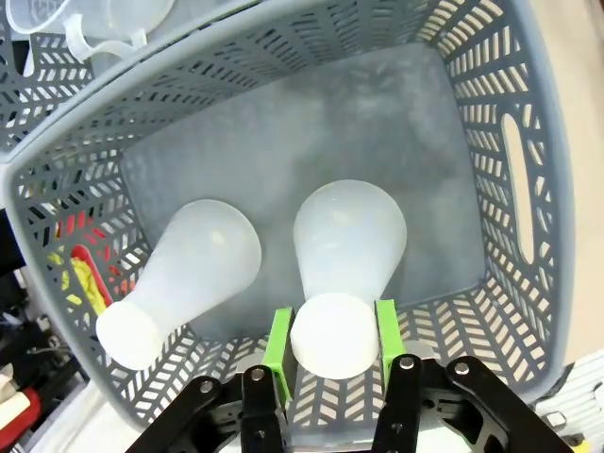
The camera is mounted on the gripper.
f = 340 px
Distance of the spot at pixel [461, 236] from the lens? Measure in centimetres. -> The depth is 24.9 centimetres.
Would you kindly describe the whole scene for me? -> The view looks down into a grey plastic basket with slotted sides, which holds two translucent white containers with white ends. A black gripper with green pads reaches in from the bottom, with its fingers on either side of one container's white end. Part of another slotted basket with clear plastic items is visible at the top left, and other clutter can be seen around the edges.
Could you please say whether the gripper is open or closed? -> The gripper is open, with its fingers apart on either side of a white end of a container.
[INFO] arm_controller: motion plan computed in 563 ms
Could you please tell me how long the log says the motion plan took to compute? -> The log says the motion plan took 563 ms to compute.
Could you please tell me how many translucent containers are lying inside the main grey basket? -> Two containers.
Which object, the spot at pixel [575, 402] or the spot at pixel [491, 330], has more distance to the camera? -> It would be the spot at pixel [575, 402].
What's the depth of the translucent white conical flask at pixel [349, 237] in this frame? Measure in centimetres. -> About 19.4 centimetres from the camera.
